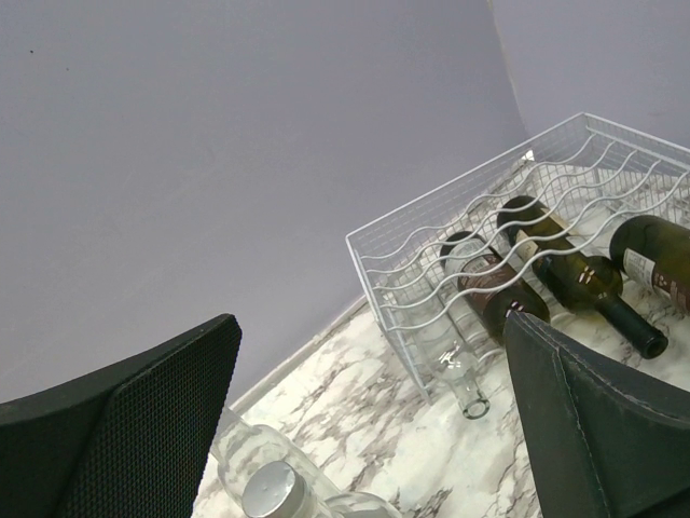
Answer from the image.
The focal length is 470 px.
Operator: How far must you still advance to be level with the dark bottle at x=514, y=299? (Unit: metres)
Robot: 0.225
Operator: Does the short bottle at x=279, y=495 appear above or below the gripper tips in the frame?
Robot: Below
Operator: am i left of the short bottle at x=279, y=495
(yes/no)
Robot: No
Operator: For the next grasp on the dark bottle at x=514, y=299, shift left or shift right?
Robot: right
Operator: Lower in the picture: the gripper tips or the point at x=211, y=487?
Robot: The point at x=211, y=487
